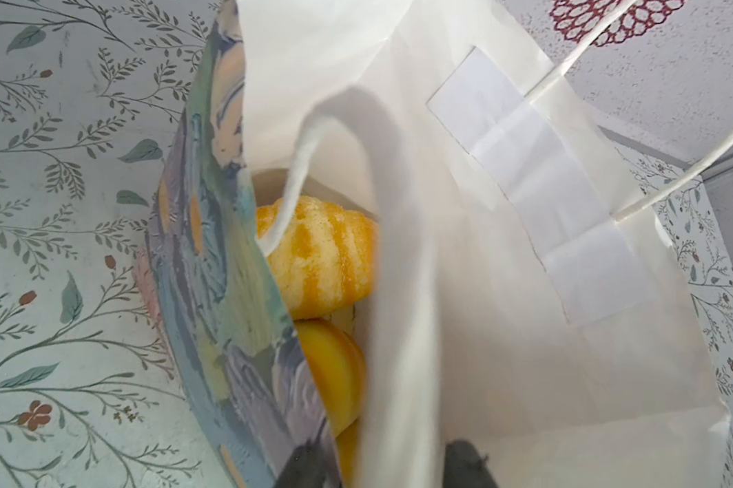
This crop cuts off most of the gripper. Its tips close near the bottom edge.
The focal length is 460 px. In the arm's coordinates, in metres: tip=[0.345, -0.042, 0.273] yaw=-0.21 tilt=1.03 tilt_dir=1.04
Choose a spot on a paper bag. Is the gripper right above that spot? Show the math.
Paper bag: pixel (369, 23)
Where the gripper would land: (358, 470)
Offset right in the picture ≈ 0.013 m
Offset up in the picture ≈ 0.161 m
Picture right, in the arm's axes = (cos(yaw), sin(yaw)) = (cos(-0.21), sin(-0.21)) = (0.978, -0.208)
Picture up, in the arm's axes = (-sin(yaw), cos(yaw)) = (0.208, 0.978)
Move = offset right * picture right + offset up * picture up = 0.013 * (0.978, -0.208) + 0.161 * (0.208, 0.978) = (0.046, 0.155) m
Target = tip + move = (0.345, -0.042) + (0.046, 0.155) = (0.391, 0.113) m
Distance to move = sqrt(0.046^2 + 0.155^2) = 0.162 m
Lined up (within 0.02 m)? 0.162 >= 0.02, so no
